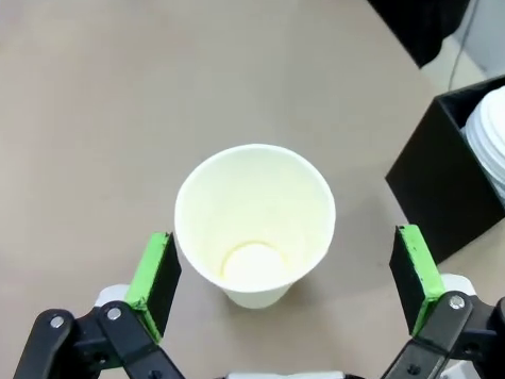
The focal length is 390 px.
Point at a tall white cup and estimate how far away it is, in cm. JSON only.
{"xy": [254, 207], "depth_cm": 29.2}
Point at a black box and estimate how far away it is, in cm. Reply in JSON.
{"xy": [438, 182], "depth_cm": 30.8}
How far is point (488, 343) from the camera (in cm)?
8.3
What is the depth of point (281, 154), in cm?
23.0
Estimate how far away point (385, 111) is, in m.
0.451
